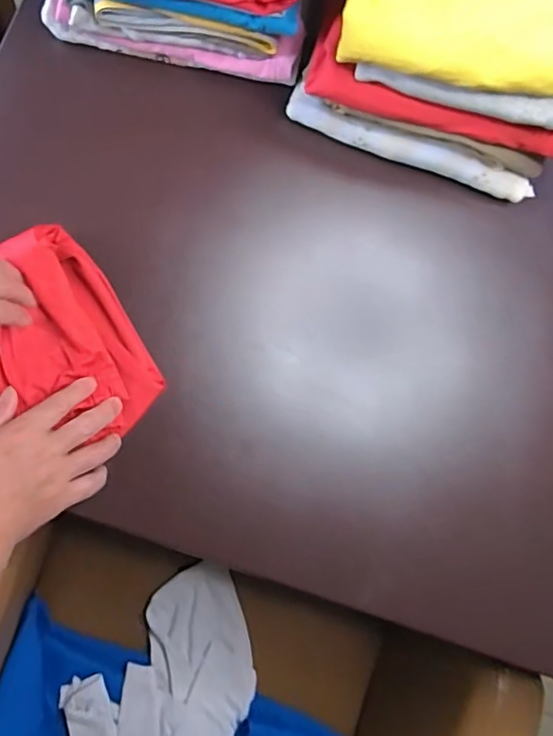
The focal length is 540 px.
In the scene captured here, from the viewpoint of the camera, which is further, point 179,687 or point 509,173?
point 179,687

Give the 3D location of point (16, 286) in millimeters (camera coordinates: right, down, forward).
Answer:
(-252, -79, 486)

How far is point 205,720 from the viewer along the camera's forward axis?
0.888 metres

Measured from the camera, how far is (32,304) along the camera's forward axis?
0.510 meters

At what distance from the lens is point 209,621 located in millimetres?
898

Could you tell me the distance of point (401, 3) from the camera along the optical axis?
47.2 centimetres

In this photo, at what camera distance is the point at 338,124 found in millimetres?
604

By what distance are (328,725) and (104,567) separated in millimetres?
387

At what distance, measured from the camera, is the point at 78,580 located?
885mm

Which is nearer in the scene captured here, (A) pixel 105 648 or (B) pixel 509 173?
(B) pixel 509 173

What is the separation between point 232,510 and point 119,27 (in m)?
0.537

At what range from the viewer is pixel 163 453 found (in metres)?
0.583

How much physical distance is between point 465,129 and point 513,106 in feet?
0.168

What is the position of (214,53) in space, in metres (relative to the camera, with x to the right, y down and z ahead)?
(-0.070, -0.370, 0.569)

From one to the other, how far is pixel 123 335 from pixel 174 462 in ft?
0.457

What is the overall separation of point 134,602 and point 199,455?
0.415m

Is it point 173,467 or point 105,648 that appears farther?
point 105,648

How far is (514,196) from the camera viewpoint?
65.3 centimetres

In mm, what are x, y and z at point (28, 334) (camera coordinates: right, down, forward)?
(-259, -37, 535)

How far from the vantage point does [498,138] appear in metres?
0.570

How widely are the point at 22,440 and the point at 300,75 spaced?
0.506m
